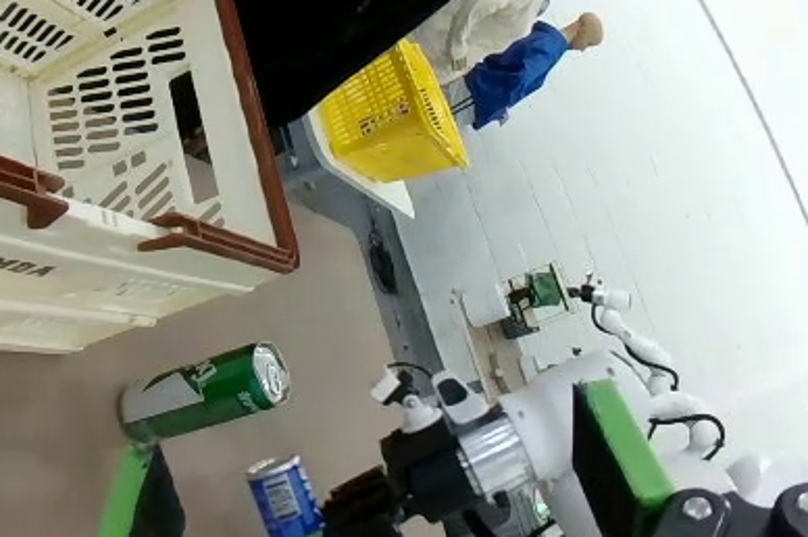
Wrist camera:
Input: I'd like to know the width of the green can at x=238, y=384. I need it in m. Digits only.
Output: 0.049
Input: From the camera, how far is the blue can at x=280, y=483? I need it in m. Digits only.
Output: 0.632
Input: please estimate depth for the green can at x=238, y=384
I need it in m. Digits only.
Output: 0.542
